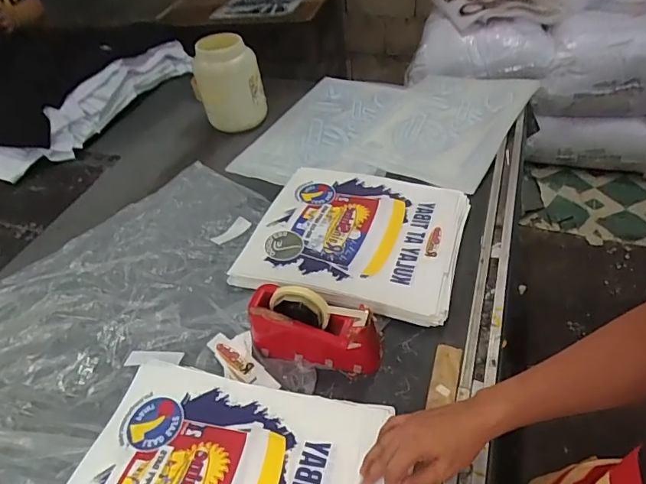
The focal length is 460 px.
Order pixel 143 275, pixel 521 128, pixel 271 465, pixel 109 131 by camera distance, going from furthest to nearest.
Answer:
1. pixel 109 131
2. pixel 521 128
3. pixel 143 275
4. pixel 271 465

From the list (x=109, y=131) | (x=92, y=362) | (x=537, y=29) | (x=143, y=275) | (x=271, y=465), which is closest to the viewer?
(x=271, y=465)

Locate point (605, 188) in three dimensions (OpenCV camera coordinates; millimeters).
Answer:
(1227, -233, 1923)

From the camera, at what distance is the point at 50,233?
1.072 meters

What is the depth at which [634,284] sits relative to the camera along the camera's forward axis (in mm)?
1623

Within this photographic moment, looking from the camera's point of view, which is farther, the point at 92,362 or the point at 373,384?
the point at 92,362

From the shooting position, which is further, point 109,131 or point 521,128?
point 109,131

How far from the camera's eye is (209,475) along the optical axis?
0.604 metres

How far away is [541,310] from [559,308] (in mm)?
64

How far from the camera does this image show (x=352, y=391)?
679 millimetres

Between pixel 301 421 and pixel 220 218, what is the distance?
0.523 m

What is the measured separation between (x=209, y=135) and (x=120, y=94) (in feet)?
1.199

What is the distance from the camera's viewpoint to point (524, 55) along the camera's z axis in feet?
5.429

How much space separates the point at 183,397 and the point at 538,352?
1.316m

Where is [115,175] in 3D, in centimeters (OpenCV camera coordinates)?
(-55.9, -18.1, 127.9)

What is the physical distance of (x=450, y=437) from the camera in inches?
20.29

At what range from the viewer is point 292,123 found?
1265 mm

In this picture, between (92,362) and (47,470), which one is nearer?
(47,470)

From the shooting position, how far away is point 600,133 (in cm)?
180.1

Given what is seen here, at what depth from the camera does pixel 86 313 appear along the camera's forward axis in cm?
85.5

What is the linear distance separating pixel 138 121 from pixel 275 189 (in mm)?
639

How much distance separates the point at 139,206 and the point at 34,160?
45.4 centimetres

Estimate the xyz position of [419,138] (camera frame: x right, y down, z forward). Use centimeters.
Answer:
(24.6, -26.1, 114.4)
